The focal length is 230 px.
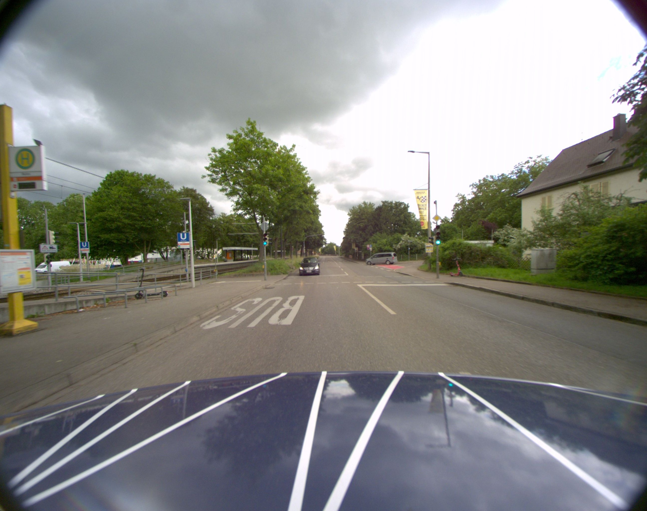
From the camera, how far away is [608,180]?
17.0m

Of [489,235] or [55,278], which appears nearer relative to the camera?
[55,278]

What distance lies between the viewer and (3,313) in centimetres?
576

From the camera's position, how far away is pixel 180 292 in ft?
40.6

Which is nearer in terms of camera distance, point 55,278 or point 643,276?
point 55,278

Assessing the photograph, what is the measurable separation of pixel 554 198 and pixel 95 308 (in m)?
32.9

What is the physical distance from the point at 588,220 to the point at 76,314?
74.9 feet

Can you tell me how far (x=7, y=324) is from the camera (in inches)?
230

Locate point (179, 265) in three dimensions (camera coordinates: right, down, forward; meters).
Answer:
(-19.42, 0.96, 30.42)

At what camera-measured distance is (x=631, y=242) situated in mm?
7618

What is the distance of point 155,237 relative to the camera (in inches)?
1093

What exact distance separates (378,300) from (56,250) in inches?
3624

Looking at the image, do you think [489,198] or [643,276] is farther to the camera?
[489,198]

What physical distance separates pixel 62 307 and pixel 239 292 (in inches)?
217

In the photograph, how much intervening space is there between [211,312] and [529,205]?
100 ft

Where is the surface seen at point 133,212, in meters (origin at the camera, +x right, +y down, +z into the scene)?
(-21.30, -5.03, 25.35)

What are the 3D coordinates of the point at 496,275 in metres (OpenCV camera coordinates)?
(10.02, 1.00, 13.24)

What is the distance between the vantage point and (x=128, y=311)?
752 centimetres

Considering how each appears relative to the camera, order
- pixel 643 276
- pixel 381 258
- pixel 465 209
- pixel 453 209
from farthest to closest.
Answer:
pixel 453 209, pixel 465 209, pixel 381 258, pixel 643 276

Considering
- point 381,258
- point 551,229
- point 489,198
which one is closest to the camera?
point 551,229

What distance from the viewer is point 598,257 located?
826cm

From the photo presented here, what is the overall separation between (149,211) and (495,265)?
33.0m

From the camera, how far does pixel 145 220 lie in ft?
81.9
